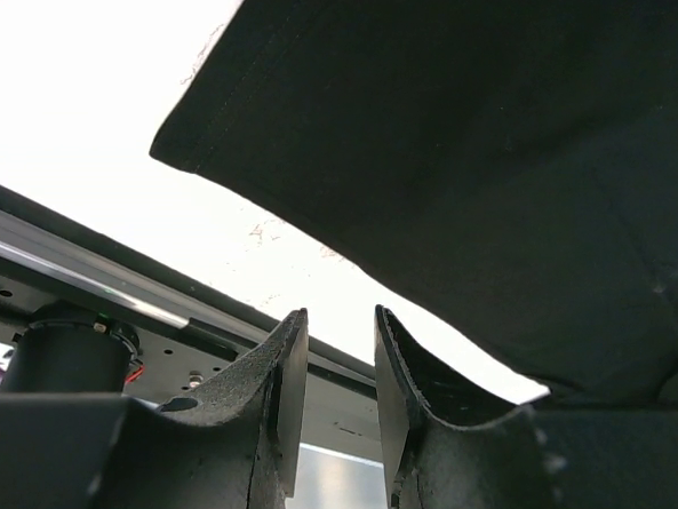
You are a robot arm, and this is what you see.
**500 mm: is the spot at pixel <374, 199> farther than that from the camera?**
Nope

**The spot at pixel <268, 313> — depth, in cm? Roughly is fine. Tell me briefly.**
The spot at pixel <268, 313> appears at a camera distance of 30 cm.

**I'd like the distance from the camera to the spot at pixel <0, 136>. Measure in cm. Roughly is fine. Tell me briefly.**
The spot at pixel <0, 136> appears at a camera distance of 19 cm.

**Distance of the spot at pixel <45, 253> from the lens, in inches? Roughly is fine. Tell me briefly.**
In camera coordinates, the spot at pixel <45, 253> has a depth of 9 in.

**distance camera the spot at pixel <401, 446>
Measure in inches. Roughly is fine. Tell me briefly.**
Looking through the camera, the spot at pixel <401, 446> is about 3 in away.

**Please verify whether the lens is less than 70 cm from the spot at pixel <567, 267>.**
Yep

